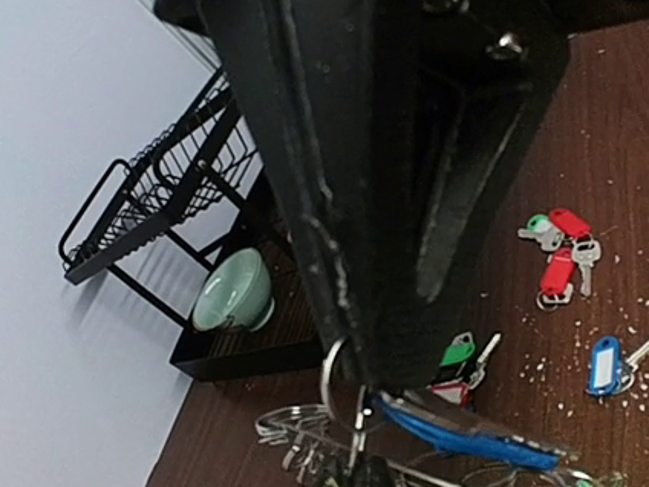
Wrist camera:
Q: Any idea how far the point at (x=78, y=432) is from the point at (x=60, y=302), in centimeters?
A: 17.1 centimeters
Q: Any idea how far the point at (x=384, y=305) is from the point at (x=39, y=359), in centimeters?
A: 63.9 centimeters
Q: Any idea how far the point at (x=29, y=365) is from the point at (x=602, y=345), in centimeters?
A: 62.2 centimeters
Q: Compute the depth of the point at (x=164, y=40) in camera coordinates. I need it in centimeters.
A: 83.3 centimeters
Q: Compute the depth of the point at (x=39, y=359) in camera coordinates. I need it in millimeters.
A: 577 millimeters
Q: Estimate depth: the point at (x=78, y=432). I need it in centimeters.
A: 58.8 centimeters
